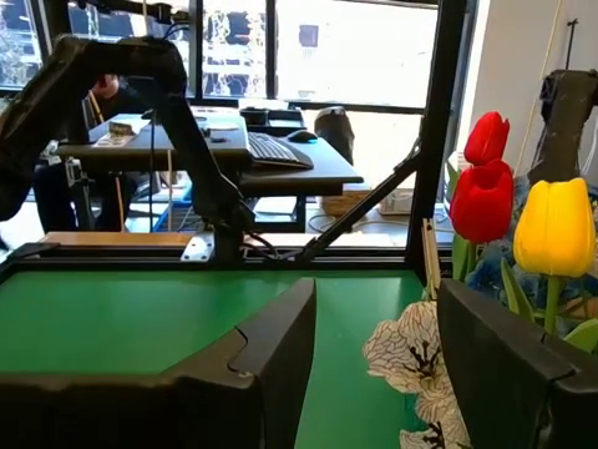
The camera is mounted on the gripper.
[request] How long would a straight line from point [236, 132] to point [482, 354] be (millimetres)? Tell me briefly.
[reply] Going straight from point [236, 132] to point [482, 354] covers 1278 mm.
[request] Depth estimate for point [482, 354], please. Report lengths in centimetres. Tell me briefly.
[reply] Looking through the camera, point [482, 354] is about 7.5 cm away.
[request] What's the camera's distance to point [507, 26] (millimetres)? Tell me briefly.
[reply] The estimated depth of point [507, 26] from the camera is 2959 mm.
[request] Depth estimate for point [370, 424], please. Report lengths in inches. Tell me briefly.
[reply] Point [370, 424] lies at roughly 18.0 in from the camera.
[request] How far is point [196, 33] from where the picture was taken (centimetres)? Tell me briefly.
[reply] Point [196, 33] sits 108.8 cm from the camera.
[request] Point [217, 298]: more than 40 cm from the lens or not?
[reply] Yes.
